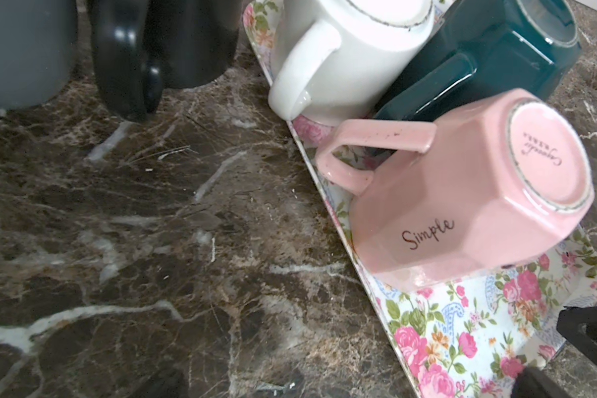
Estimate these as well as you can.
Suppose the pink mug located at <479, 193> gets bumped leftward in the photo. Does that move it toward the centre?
yes
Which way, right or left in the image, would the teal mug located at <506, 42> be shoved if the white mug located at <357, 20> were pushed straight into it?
right
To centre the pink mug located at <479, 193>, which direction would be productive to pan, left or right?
right
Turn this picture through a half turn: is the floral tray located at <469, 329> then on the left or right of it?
left
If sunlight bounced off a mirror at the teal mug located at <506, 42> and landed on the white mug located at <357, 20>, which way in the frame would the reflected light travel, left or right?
left
